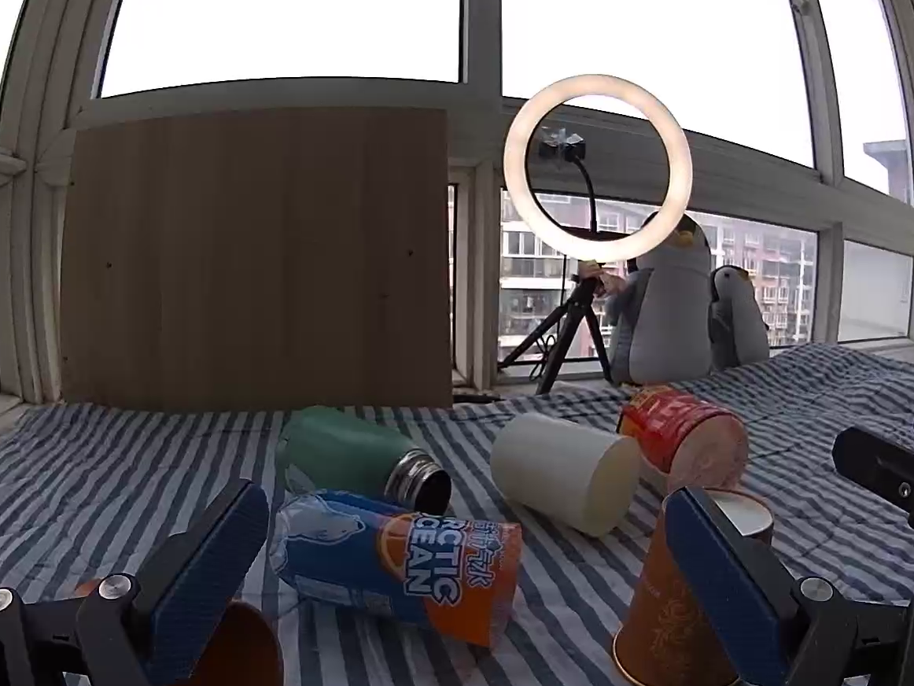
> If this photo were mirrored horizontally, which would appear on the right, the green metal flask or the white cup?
The green metal flask
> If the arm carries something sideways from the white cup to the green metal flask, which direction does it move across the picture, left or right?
Left
